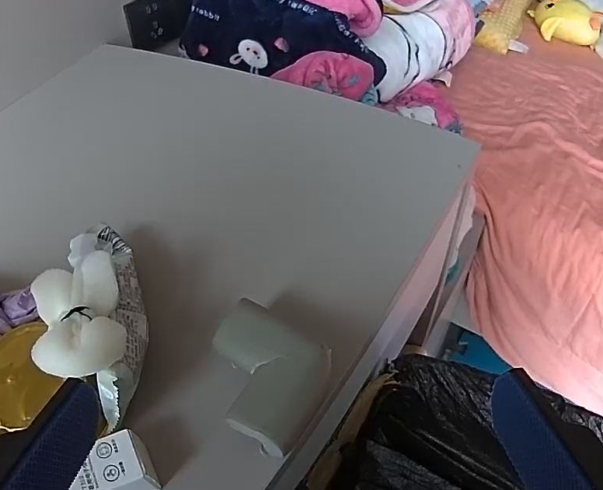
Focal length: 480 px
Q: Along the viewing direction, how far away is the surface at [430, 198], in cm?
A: 33.9cm
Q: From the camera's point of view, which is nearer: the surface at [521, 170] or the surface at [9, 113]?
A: the surface at [9, 113]
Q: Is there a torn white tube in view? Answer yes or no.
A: yes
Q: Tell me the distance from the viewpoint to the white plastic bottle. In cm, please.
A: not in frame
